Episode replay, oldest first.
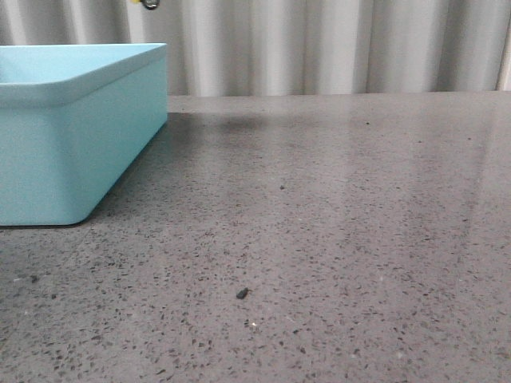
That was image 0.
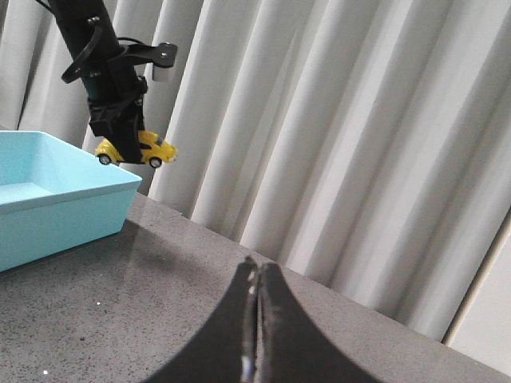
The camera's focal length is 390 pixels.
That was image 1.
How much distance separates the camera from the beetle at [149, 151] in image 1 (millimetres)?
The camera is 554 mm from the beetle at [149, 151] in image 1.
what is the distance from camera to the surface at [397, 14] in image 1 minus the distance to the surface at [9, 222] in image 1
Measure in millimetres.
It's 211 mm farther away.
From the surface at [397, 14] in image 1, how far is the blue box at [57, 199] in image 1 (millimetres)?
~598 mm
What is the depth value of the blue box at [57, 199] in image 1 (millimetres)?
502 mm from the camera.
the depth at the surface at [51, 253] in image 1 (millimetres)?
About 542 mm.
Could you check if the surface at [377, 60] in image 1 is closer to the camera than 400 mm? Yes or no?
No
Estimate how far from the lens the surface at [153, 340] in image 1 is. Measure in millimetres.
Roughly 458 mm from the viewpoint.
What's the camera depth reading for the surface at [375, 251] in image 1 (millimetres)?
The camera is 733 mm from the surface at [375, 251] in image 1.
